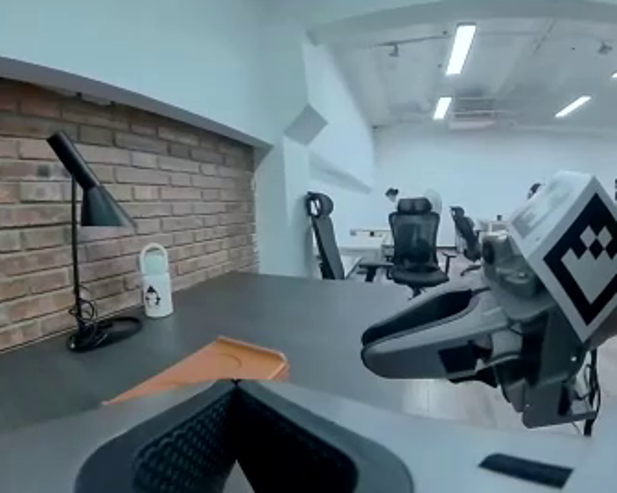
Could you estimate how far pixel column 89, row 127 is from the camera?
The range from the camera to pixel column 89, row 127 is 61.3 centimeters.
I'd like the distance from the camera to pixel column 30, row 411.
Seen from the camera, pixel column 30, row 411 lies at a depth of 27.1 centimeters.
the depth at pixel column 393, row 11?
By my estimate, pixel column 393, row 11 is 131.2 centimeters from the camera.
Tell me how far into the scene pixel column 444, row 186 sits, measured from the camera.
From where the picture was taken, pixel column 444, row 186 is about 536.9 centimeters away.
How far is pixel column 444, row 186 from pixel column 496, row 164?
The actual distance between pixel column 444, row 186 and pixel column 496, row 164 is close to 114.7 centimeters.
